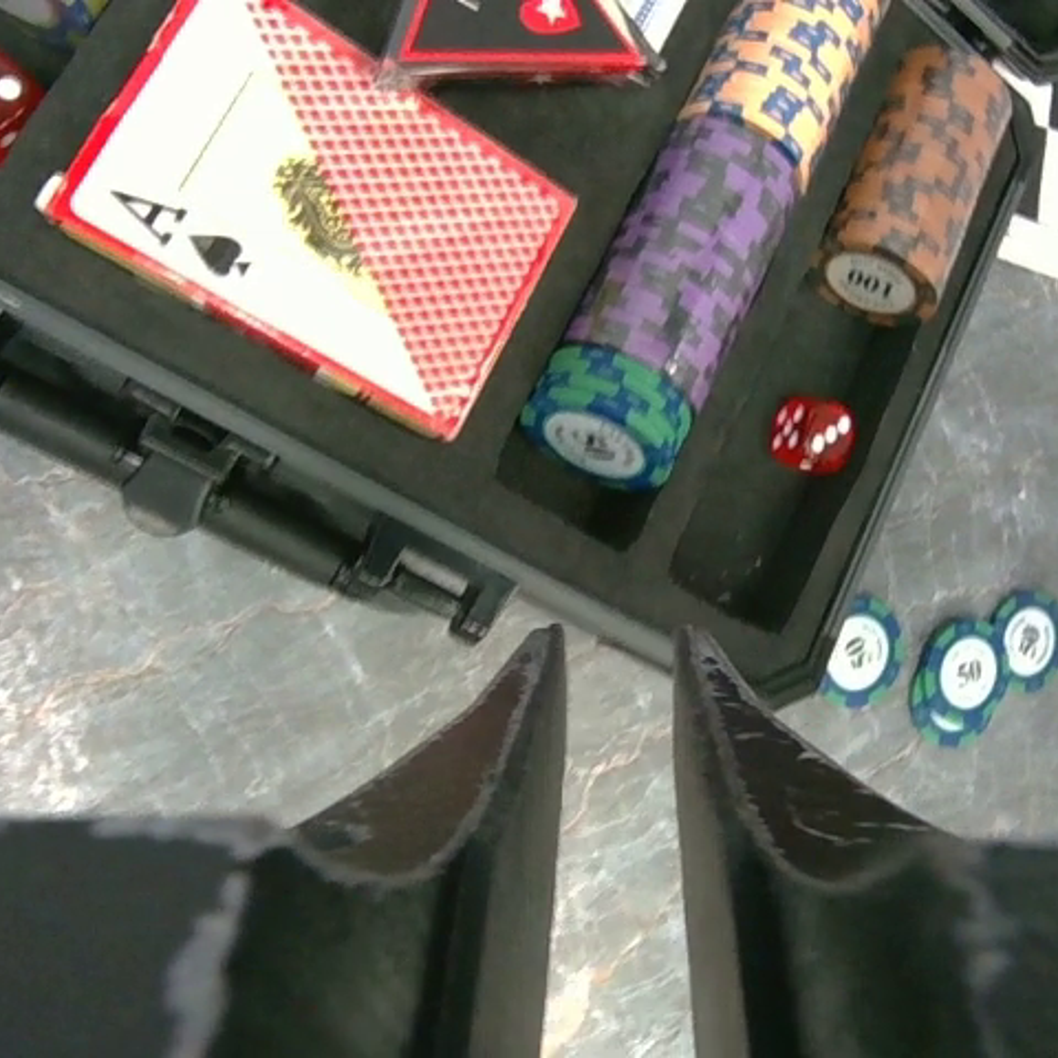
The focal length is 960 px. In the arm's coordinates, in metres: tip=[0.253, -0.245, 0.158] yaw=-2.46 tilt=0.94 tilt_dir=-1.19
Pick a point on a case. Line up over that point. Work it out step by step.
Case: at (426, 523)
Going straight down, the gripper lands at: (490, 610)
Gap right in the image ≈ -0.015 m
Gap up in the image ≈ 0.021 m
Image right, in the arm's axes = (cos(yaw), sin(yaw)) = (cos(-2.46), sin(-2.46)) = (-0.777, -0.630)
Image up, in the arm's axes = (-sin(yaw), cos(yaw)) = (0.630, -0.777)
Move = gap right × image right + gap up × image up = -0.015 × (-0.777, -0.630) + 0.021 × (0.630, -0.777) = (0.025, -0.007) m
Goal = tip + move = (0.253, -0.245) + (0.025, -0.007) = (0.278, -0.252) m
Length of the move = √(0.025² + (-0.007)²) = 0.026 m
Lined up before the move (within 0.02 m)? 0.026 ≥ 0.02, so no
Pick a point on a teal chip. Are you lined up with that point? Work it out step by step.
Teal chip: at (1028, 616)
Going straight down, the gripper lands at: (490, 610)
Gap right in the image ≈ 0.228 m
Gap up in the image ≈ -0.015 m
Image right, in the arm's axes = (cos(yaw), sin(yaw)) = (cos(-2.46), sin(-2.46)) = (-0.777, -0.630)
Image up, in the arm's axes = (-sin(yaw), cos(yaw)) = (0.630, -0.777)
Move = gap right × image right + gap up × image up = 0.228 × (-0.777, -0.630) + (-0.015) × (0.630, -0.777) = (-0.187, -0.132) m
Goal = tip + move = (0.253, -0.245) + (-0.187, -0.132) = (0.066, -0.377) m
Length of the move = √((-0.187)² + (-0.132)²) = 0.229 m
Lined up (within 0.02 m)? 0.229 ≥ 0.02, so no
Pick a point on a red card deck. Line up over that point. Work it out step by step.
Red card deck: at (283, 186)
Going straight down, the gripper lands at: (490, 610)
Gap right in the image ≈ -0.047 m
Gap up in the image ≈ 0.092 m
Image right, in the arm's axes = (cos(yaw), sin(yaw)) = (cos(-2.46), sin(-2.46)) = (-0.777, -0.630)
Image up, in the arm's axes = (-sin(yaw), cos(yaw)) = (0.630, -0.777)
Move = gap right × image right + gap up × image up = -0.047 × (-0.777, -0.630) + 0.092 × (0.630, -0.777) = (0.094, -0.042) m
Goal = tip + move = (0.253, -0.245) + (0.094, -0.042) = (0.347, -0.287) m
Length of the move = √(0.094² + (-0.042)²) = 0.103 m
Lined up before the move (within 0.02 m)? 0.103 ≥ 0.02, so no
